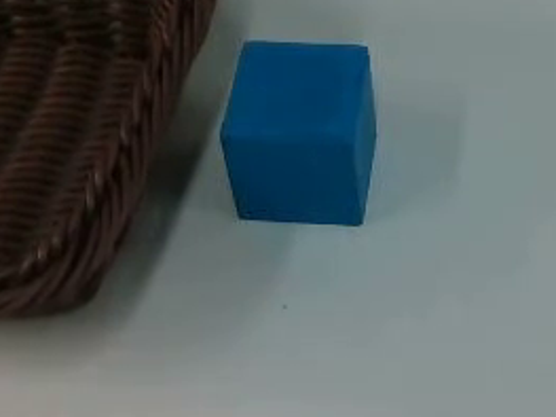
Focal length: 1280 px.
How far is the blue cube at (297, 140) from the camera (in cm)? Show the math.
Actual span ≈ 6.8 cm
Edge pixels: (295, 221), (301, 44)
Span in the image = sqrt((301 - 295)^2 + (221 - 44)^2) = 177 px
Depth = focal length * actual span / span in the image = 1280 * 6.8 / 177 = 49.2 cm
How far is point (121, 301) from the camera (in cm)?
47.7
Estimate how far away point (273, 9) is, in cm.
57.5
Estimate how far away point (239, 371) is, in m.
0.456
